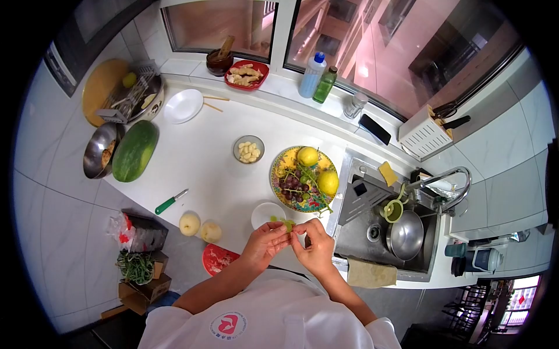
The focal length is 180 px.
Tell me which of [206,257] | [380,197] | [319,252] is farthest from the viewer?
[206,257]

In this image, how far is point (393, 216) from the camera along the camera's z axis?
833mm

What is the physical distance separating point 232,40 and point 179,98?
37.0 centimetres

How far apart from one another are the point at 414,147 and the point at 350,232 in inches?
21.88

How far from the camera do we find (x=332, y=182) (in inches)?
24.15

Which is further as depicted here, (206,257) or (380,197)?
(206,257)

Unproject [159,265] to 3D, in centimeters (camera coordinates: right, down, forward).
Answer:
(-102.8, 66.1, 104.5)

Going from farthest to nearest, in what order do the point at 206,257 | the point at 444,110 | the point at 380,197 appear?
the point at 206,257, the point at 380,197, the point at 444,110

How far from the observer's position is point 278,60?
61.8cm

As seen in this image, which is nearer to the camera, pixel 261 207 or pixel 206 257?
pixel 261 207

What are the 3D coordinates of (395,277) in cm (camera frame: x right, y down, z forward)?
(50.6, 44.4, 63.9)

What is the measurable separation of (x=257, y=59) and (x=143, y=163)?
0.66 meters

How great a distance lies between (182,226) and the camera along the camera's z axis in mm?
509

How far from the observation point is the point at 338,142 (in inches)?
30.30

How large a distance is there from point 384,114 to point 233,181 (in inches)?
29.09

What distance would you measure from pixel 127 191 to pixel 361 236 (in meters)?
1.26

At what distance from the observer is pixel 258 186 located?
64.8 cm

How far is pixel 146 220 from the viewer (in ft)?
3.66

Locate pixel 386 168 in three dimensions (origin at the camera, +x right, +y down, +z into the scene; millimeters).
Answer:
(481, -69, 770)

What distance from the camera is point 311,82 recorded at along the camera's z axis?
58.1 centimetres

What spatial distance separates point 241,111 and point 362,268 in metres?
0.87

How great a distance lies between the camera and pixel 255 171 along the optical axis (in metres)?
0.67

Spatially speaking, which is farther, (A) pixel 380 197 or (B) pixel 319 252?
(A) pixel 380 197
